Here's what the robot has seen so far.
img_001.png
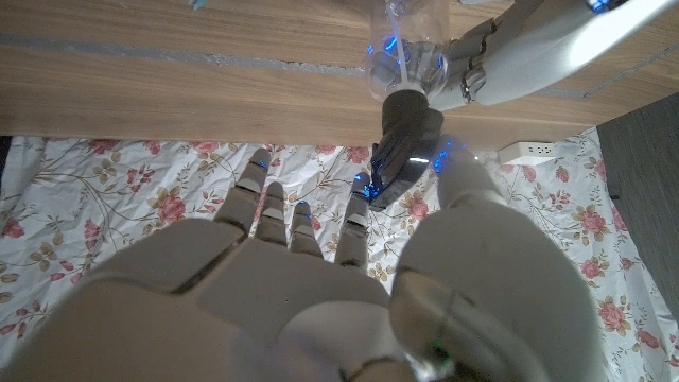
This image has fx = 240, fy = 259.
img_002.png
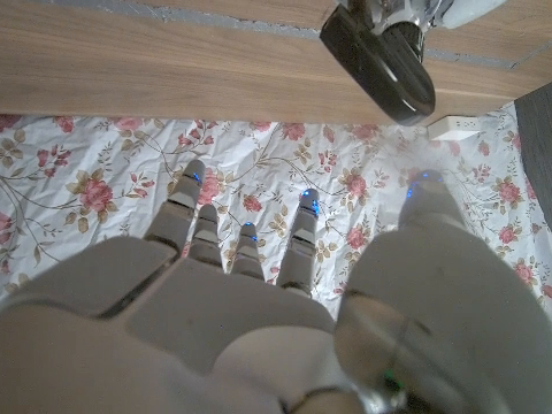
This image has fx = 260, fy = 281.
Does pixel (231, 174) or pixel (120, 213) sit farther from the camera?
Pixel (231, 174).
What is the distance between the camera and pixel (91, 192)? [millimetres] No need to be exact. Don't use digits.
Five hundred four millimetres.
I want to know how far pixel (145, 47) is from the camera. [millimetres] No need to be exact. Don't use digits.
Three hundred seventy-four millimetres.
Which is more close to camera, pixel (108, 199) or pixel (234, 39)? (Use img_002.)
Pixel (234, 39).
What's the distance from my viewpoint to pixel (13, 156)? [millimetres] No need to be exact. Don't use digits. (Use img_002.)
Four hundred seventy-eight millimetres.
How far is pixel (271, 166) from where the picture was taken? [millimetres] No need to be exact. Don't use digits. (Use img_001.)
Five hundred seventy-eight millimetres.
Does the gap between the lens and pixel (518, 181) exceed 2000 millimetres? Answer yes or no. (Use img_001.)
No.
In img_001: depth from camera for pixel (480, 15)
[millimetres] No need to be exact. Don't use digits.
Two hundred ninety-eight millimetres.
